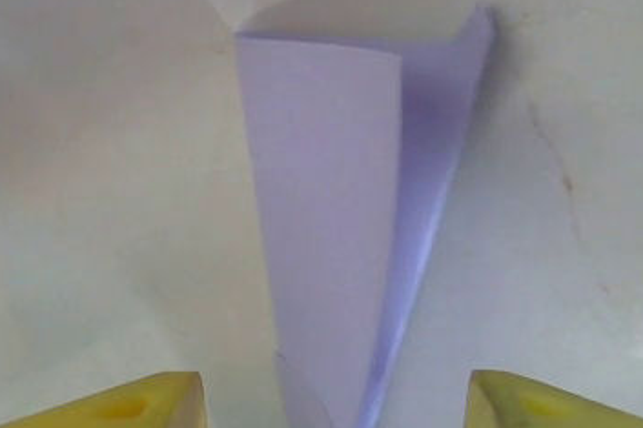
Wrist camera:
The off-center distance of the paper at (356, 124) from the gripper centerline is 0.005m to the right.
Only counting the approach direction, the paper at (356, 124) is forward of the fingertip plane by 0.096m.
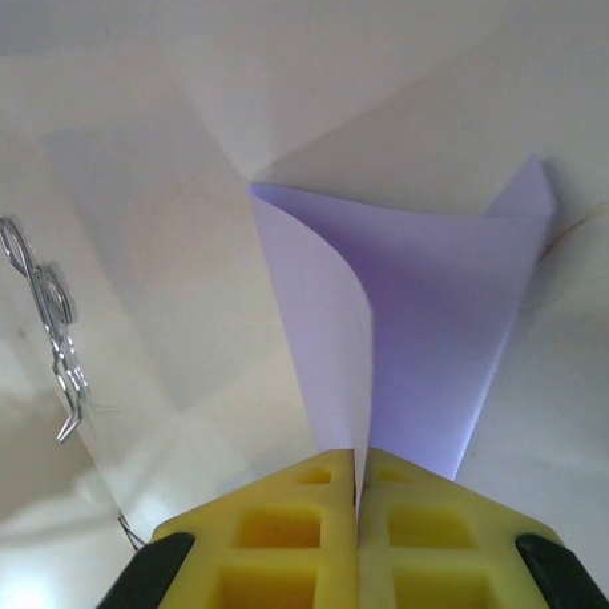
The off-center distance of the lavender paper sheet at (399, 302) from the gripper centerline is 0.009m to the right.
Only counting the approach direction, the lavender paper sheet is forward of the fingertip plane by 0.028m.
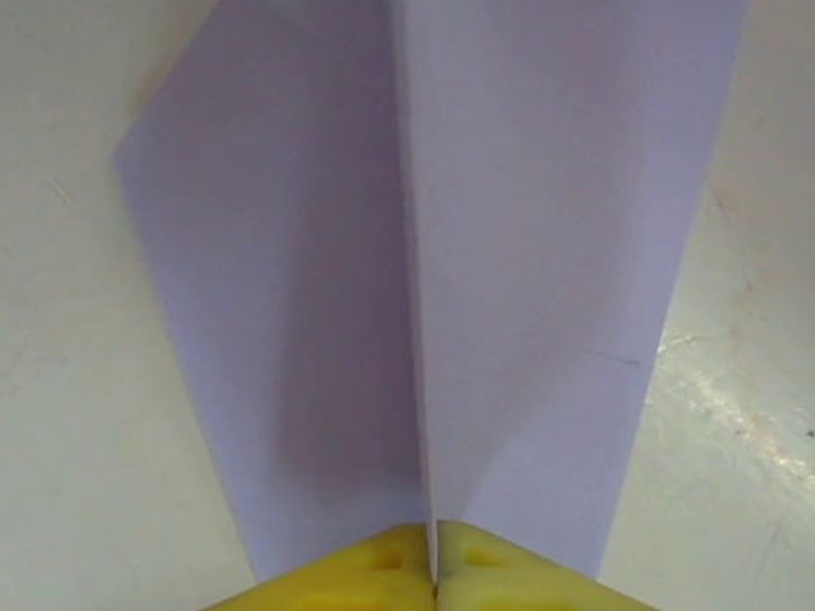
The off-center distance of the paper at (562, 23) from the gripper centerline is 0.025m to the right.
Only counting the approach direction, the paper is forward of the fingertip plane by 0.080m.
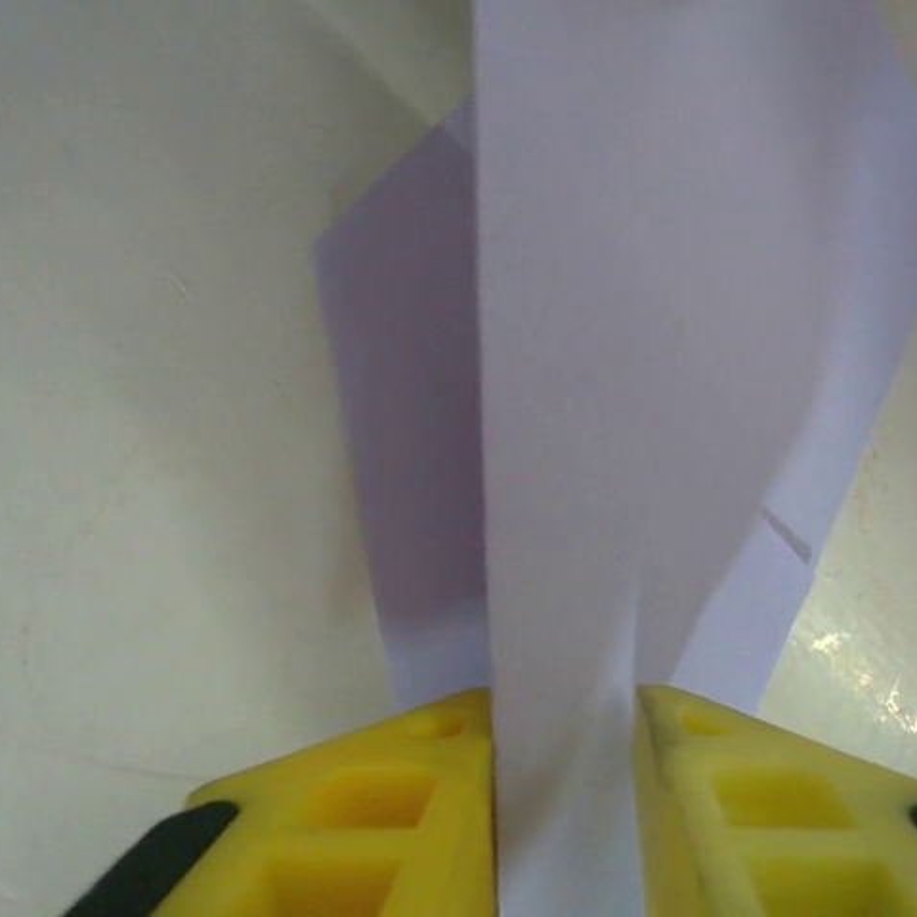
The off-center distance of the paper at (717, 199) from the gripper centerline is 0.028m to the right.
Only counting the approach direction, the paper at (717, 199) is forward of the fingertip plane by 0.086m.
